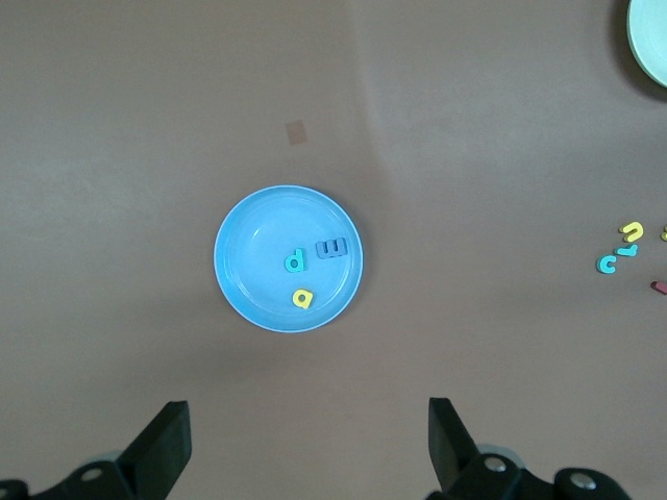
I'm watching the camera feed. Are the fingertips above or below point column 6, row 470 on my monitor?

In the picture, the fingertips are above point column 6, row 470.

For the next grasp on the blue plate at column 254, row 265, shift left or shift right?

left

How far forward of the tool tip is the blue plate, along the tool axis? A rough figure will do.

About 39 centimeters.

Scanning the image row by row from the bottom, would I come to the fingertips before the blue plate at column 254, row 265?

Yes.

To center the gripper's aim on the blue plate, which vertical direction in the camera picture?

Needs to go up.

